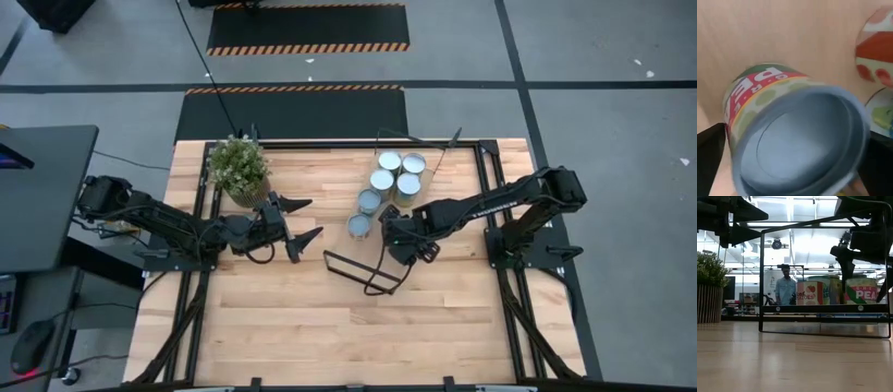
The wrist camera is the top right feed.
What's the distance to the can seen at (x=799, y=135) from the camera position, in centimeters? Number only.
9.3

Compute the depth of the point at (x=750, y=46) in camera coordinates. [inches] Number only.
4.1

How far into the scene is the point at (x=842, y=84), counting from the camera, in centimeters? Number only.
15.3

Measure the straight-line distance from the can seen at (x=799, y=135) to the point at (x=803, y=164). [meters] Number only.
0.018

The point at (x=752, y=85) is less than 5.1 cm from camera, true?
nope

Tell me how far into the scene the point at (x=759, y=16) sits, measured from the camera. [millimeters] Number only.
102

